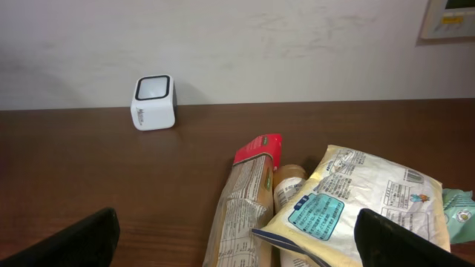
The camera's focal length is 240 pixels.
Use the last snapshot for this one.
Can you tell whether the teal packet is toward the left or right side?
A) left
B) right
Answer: B
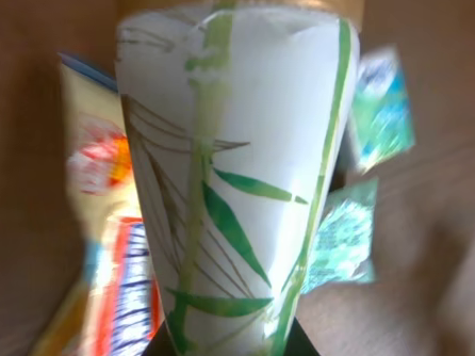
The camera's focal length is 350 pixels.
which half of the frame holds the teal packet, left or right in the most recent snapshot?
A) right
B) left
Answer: A
